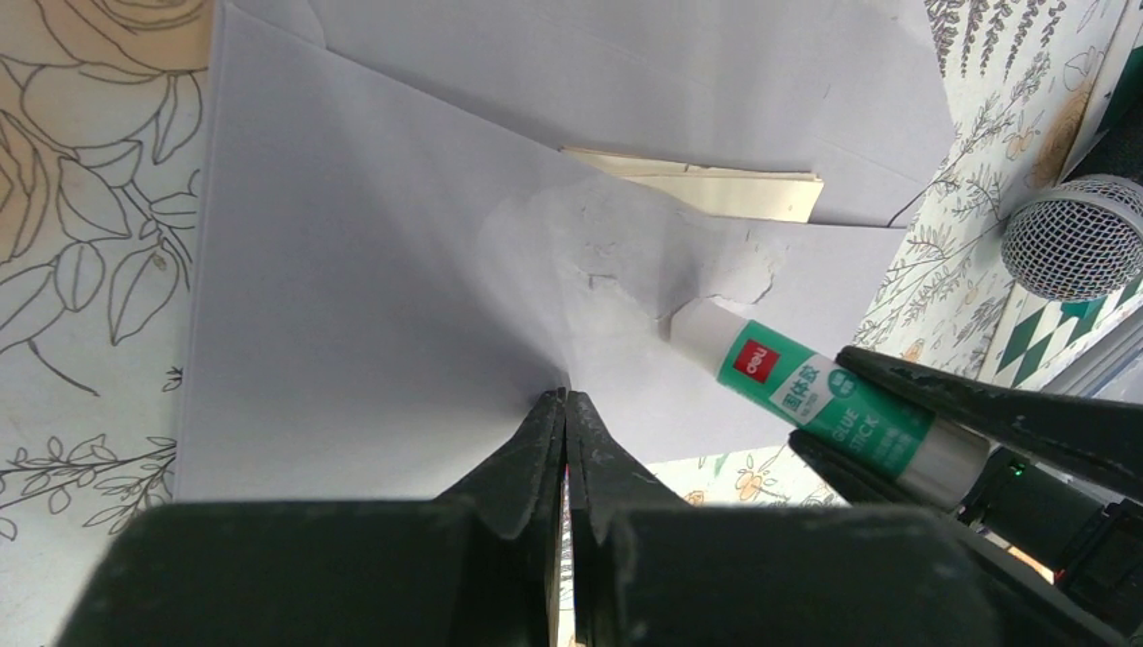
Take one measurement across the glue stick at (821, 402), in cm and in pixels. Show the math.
True size: about 1.7 cm
Edge pixels: (807, 431), (840, 367)
Size in the image = sqrt((840 - 807)^2 + (431 - 367)^2) = 72 px
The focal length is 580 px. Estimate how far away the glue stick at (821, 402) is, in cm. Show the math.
Distance from the camera = focal length * true size / size in the image = 580 * 1.7 / 72 = 13.7 cm
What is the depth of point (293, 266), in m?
0.10
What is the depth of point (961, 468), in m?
0.12
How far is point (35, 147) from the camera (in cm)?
7.7
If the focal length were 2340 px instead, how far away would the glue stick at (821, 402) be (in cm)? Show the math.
Distance from the camera = focal length * true size / size in the image = 2340 * 1.7 / 72 = 55.2 cm
